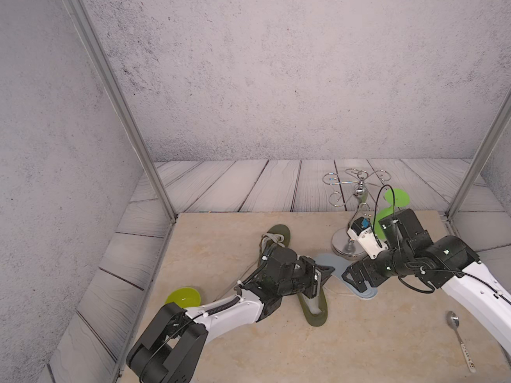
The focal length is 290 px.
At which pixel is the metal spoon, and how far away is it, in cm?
(471, 366), 82.8 cm
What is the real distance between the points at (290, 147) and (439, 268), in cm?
72.1
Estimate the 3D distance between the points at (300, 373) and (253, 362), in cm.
13.9
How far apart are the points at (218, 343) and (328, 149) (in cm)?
74.2
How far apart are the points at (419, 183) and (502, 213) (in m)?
0.301
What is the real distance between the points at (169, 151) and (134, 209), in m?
0.236
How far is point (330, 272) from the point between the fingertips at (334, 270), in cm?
3.3
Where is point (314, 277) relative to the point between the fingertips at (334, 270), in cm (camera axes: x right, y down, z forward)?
-6.1, 0.7, -7.9
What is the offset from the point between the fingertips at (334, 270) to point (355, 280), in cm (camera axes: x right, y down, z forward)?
2.0, -0.1, -19.2
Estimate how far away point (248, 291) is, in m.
0.646
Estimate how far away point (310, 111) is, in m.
0.948
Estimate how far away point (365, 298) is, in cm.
71.7
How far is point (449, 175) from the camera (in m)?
1.135
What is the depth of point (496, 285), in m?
0.457
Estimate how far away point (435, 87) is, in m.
0.888
